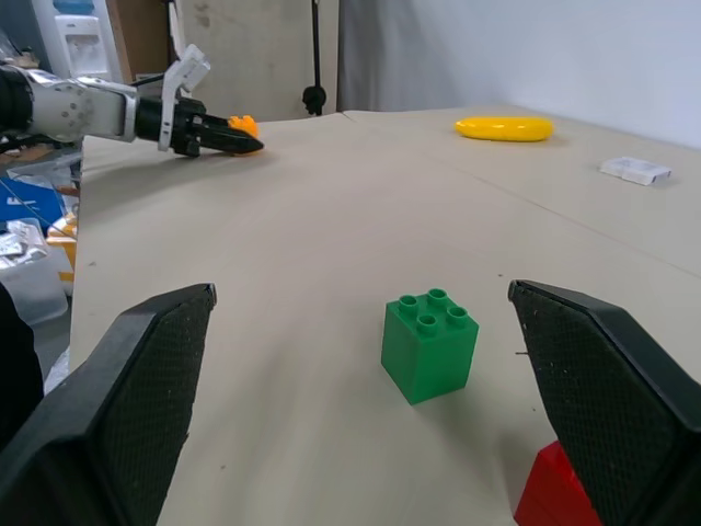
Checking: how far is pixel column 677, row 278 from my camera right now? In inches, please.
Around 11.7 inches.

Where along the depth axis is pixel column 553, row 365, counting from the camera? In inches, please.
Its depth is about 3.3 inches.

Find the distance between pixel column 220, row 44 and the camera. In inches, please.
I'd say 37.8 inches.

